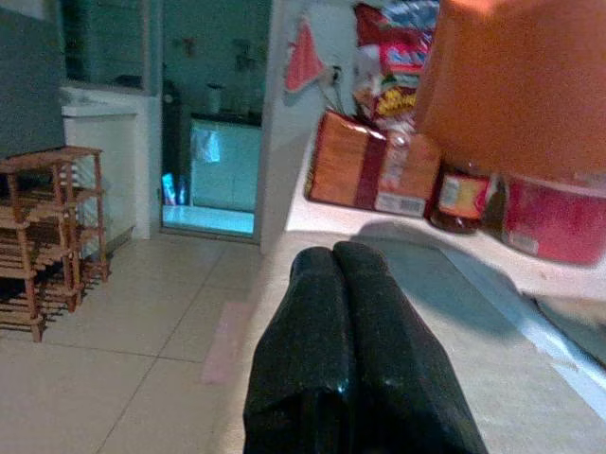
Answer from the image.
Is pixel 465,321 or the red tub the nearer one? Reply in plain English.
Pixel 465,321 is closer to the camera.
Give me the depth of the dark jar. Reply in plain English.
Approximately 46.8 centimeters.
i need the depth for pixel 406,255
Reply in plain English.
Approximately 38.6 centimeters.
